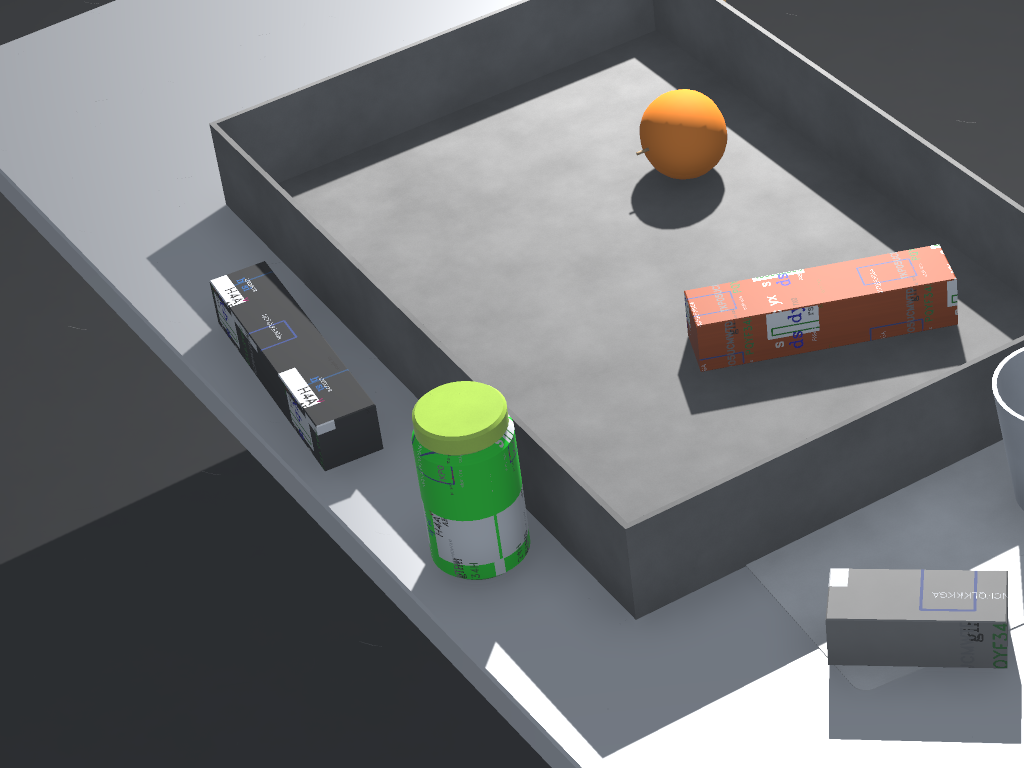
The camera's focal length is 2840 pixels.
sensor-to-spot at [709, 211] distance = 212 centimeters
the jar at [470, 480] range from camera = 177 centimeters
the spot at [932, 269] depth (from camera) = 196 centimeters
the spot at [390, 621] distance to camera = 273 centimeters
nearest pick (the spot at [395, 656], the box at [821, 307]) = The box at [821, 307]
